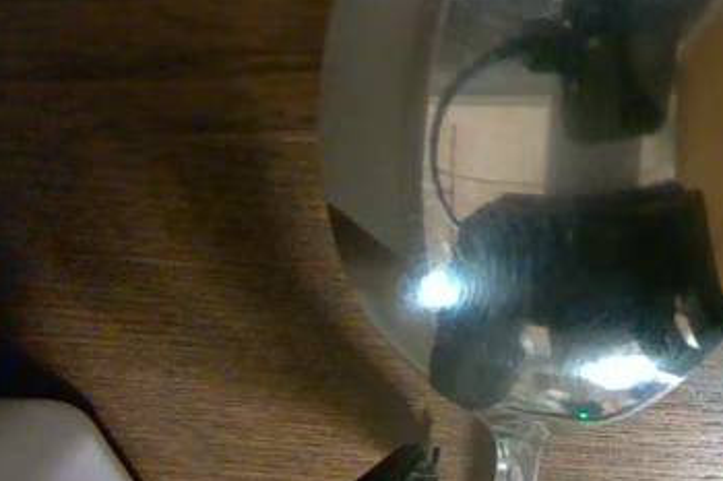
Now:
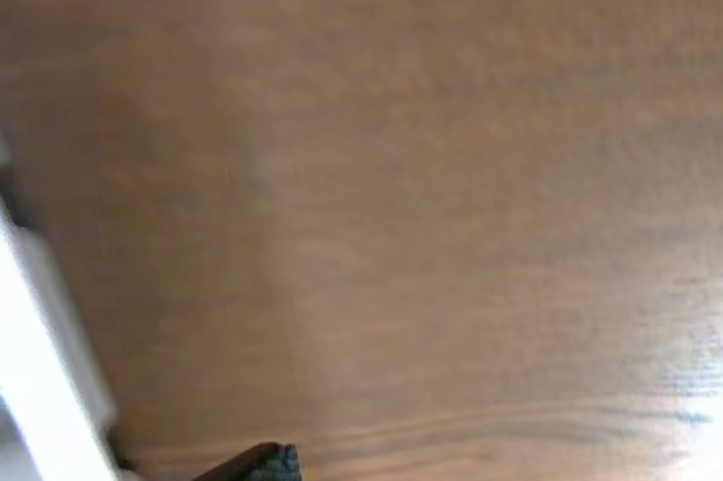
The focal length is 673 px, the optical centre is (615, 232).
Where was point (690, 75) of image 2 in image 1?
out of view
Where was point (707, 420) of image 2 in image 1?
out of view
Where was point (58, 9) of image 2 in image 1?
out of view
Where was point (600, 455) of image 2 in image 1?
out of view
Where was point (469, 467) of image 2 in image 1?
out of view
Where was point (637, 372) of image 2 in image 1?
out of view
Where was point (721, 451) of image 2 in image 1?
out of view
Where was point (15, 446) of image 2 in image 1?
out of view
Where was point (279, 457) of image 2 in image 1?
on the gripper
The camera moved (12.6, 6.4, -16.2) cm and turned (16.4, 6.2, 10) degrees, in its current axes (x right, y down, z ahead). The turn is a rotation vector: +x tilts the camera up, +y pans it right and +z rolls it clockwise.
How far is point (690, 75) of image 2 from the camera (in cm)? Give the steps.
Match in image 1: out of view, so can't triangulate
Depth by eye ≈ 24.7 cm
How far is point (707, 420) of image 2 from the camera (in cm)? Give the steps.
Match in image 1: out of view, so can't triangulate
Depth by eye ≈ 29.4 cm
